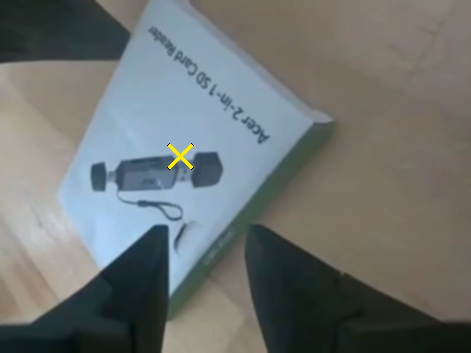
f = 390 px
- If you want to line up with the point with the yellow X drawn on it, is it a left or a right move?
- Left
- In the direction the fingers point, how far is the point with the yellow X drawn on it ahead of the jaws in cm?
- About 4.2 cm
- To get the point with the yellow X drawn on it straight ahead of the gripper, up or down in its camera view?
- Up
